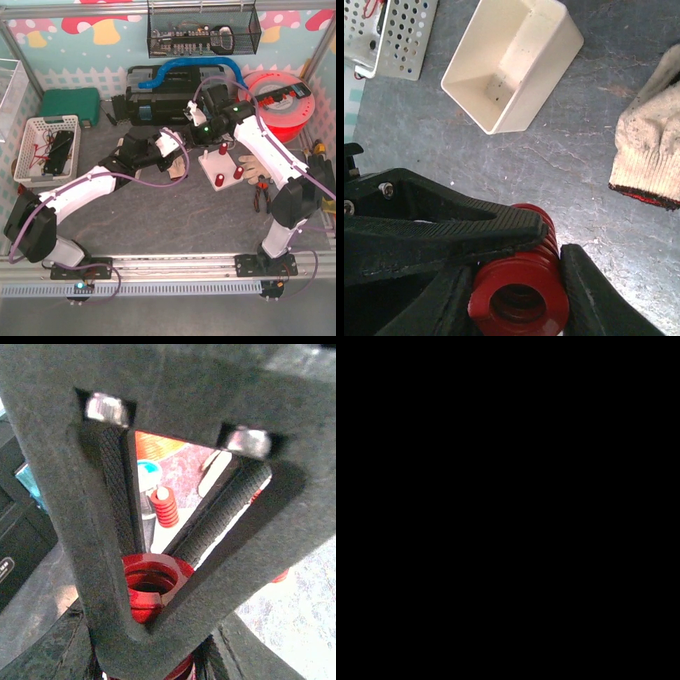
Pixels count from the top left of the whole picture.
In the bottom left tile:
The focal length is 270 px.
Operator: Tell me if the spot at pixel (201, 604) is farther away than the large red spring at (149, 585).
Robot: No.
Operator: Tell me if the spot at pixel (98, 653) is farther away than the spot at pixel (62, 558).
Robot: No.
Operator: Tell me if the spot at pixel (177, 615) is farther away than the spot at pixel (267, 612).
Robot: No.
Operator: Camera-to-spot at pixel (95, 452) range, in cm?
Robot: Looks like 5.5 centimetres.
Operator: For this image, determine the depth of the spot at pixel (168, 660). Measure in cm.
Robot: Around 7.3 centimetres.
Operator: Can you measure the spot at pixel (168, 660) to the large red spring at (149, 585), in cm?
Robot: Roughly 2.9 centimetres.
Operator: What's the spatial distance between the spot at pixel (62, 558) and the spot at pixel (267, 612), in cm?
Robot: They're about 28.9 centimetres apart.
